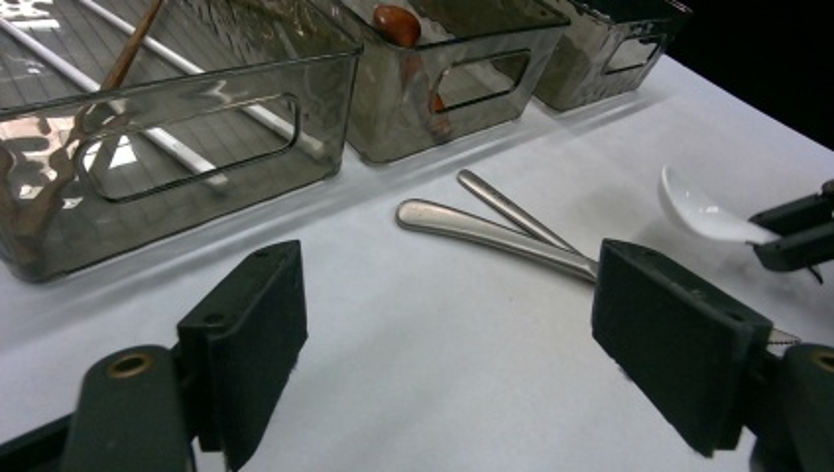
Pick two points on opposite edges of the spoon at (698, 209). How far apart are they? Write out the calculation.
Physical span: about 6.2 cm
Edges: (659, 183), (751, 244)
Span in pixels = sqrt((751 - 659)^2 + (244 - 183)^2) = 110 px
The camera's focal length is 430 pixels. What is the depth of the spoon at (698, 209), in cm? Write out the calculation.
Distance = focal length * physical span / span in pixels = 430 * 6.2 / 110 = 24.2 cm
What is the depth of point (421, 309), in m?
0.201
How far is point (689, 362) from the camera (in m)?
0.074
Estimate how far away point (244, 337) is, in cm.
6.7
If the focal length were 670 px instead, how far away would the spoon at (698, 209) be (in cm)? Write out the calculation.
Distance = focal length * physical span / span in pixels = 670 * 6.2 / 110 = 37.8 cm
